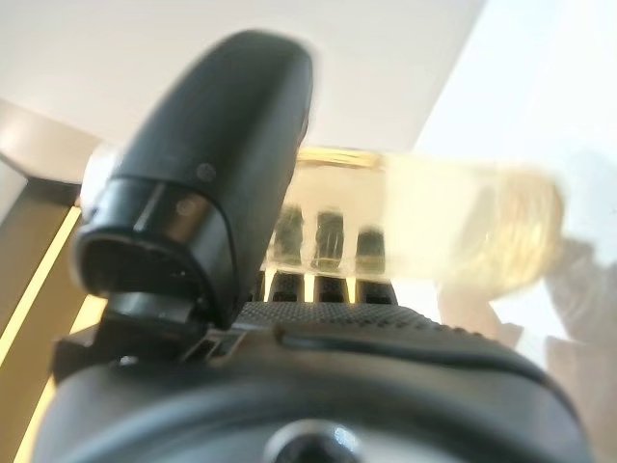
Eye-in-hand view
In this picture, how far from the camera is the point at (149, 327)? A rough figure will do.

5 cm

